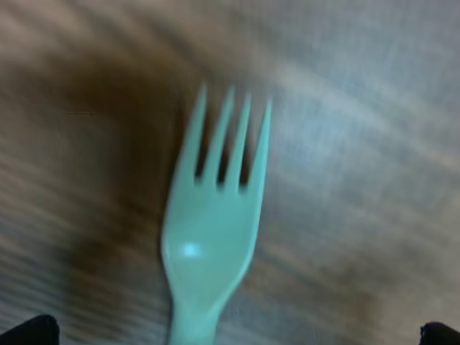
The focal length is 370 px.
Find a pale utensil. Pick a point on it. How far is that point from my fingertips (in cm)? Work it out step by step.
Where the fingertips would meet: pixel (237, 334), depth ≈ 9.5 cm
Pale utensil: pixel (213, 208), depth ≈ 10.3 cm
Ahead = object depth - fingertip depth = 10.3 - 9.5 = 0.8 cm
Right of the fingertips ≈ -0.7 cm
Down from the fingertips ≈ -3.3 cm
Distance = √(ahead² + right² + down²) = √(0.8² + (-0.7)² + (-3.3)²) = 3.5 cm
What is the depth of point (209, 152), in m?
0.102
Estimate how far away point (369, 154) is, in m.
0.106
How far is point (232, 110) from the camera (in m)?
0.100
